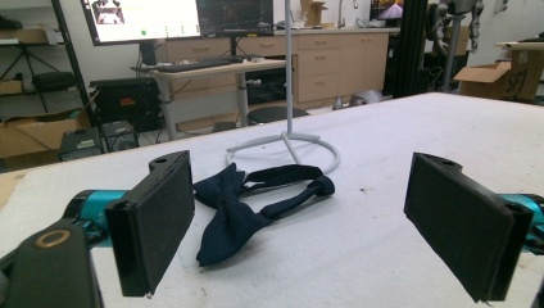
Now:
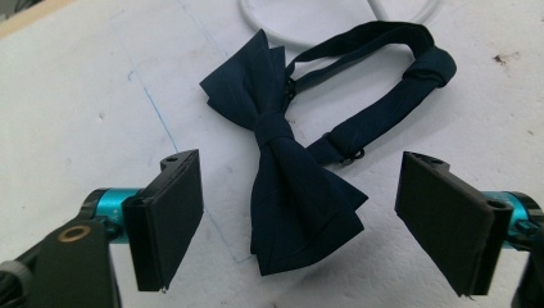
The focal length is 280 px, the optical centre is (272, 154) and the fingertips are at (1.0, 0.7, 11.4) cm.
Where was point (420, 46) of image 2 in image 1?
[317, 177]
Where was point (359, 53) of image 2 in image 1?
[285, 179]
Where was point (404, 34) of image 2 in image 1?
[308, 170]
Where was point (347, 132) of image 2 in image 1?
[271, 207]
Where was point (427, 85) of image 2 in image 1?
[315, 188]
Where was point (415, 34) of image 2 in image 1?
[313, 170]
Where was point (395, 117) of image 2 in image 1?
[298, 201]
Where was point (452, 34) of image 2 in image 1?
[340, 179]
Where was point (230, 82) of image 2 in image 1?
[210, 182]
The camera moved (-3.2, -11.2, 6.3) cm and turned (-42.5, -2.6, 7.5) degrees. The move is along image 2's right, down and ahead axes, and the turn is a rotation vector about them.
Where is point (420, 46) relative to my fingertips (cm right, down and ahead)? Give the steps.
Match in image 1: (317, 177)
Lens distortion: small
With the camera's turn undone = (317, 177) rotated by (42.5, 2.6, -7.5) degrees = (331, -74)
Parallax in y = -74 − 46 = -120 px
Pixels from centre = -74 − 154 = -228 px
Depth = (focal length × move down − pixels from centre × move ahead) / parallax = (280 × (-11.2) − (-228) × 6.3) / (-120) = (-3136 − (-1436.4)) / (-120) = -1699.6 / (-120) = 14.2 cm
Right of the camera = (x − centre x) × depth / focal length = (420 − 272) × 14.2 / 280 = 7.5 cm
Down from the camera = (y − centre y) × depth / focal length = (46 − 154) × 14.2 / 280 = -5.5 cm
From the fingertips = (right, down, depth) − fingertips = (7.5, -5.5, 14.2) − (1.0, 0.7, 11.4) = (6.5, -6.2, 2.8) cm
If I closed now, would that point be between the fingertips? no
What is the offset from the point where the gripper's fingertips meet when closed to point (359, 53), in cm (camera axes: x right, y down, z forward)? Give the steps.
Match in image 1: (285, 179)
Lens distortion: small
With the camera's turn undone = (285, 179) rotated by (42.5, 2.6, -7.5) degrees = (291, -64)
Parallax in y = -64 − 53 = -117 px
Pixels from centre = -64 − 154 = -218 px
Depth = (focal length × move down − pixels from centre × move ahead) / parallax = (280 × (-11.2) − (-218) × 6.3) / (-117) = (-3136 − (-1373.4)) / (-117) = -1762.6 / (-117) = 15.1 cm
Right of the camera = (x − centre x) × depth / focal length = (359 − 272) × 15.1 / 280 = 4.7 cm
Down from the camera = (y − centre y) × depth / focal length = (53 − 154) × 15.1 / 280 = -5.4 cm
From the fingertips = (right, down, depth) − fingertips = (4.7, -5.4, 15.1) − (1.0, 0.7, 11.4) = (3.7, -6.1, 3.7) cm
If I closed now, would that point be between the fingertips? no
